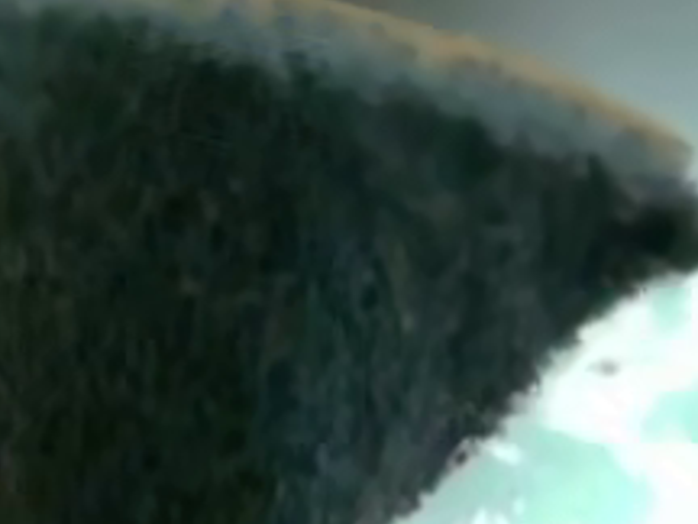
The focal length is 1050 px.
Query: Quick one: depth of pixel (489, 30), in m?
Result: Pixel (489, 30) sits about 0.124 m away.
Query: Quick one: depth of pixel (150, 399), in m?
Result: Pixel (150, 399) sits about 0.064 m away.
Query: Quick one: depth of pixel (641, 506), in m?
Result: Pixel (641, 506) sits about 0.151 m away.
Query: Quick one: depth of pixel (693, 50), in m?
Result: Pixel (693, 50) sits about 0.129 m away.
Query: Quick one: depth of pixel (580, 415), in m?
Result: Pixel (580, 415) sits about 0.145 m away.
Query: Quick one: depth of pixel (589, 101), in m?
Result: Pixel (589, 101) sits about 0.129 m away.
